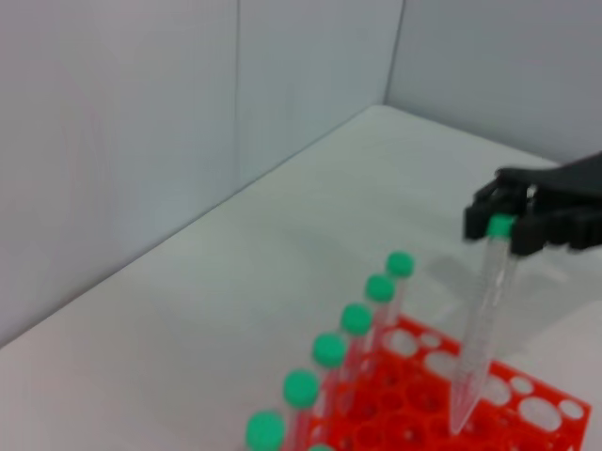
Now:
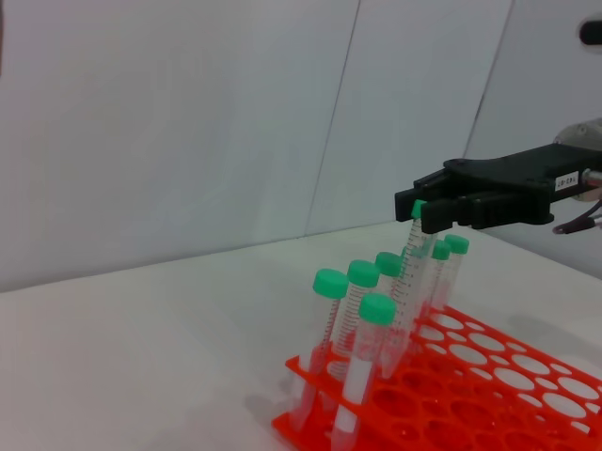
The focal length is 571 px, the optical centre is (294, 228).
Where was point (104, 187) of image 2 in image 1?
out of view
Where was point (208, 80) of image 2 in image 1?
[68, 95]
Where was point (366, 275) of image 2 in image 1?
[302, 401]
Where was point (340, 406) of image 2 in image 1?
out of view
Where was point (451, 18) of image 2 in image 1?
out of view
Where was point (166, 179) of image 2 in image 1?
[52, 220]
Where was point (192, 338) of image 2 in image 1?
[128, 420]
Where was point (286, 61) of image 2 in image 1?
[165, 28]
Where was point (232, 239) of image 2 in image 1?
[154, 234]
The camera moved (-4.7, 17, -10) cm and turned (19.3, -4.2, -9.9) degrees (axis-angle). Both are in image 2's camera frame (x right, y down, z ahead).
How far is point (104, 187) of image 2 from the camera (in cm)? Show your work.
In image 1: out of view, so can't triangulate
Depth by eye ~ 52.4 cm
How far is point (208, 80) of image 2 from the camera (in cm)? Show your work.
In image 1: (68, 95)
Lens distortion: small
With the camera's turn undone = (68, 95) rotated by (-19.3, 4.2, 9.9) degrees = (130, 259)
Shift in y = 259 - 80 = 179 px
Pixels from centre = 259 - 228 = 31 px
Depth = (focal length * move down - pixels from centre * move ahead) / shift = (571 * 17 - 31 * (-10)) / 179 = (9707 - (-310)) / 179 = 10017 / 179 = 56.0 cm
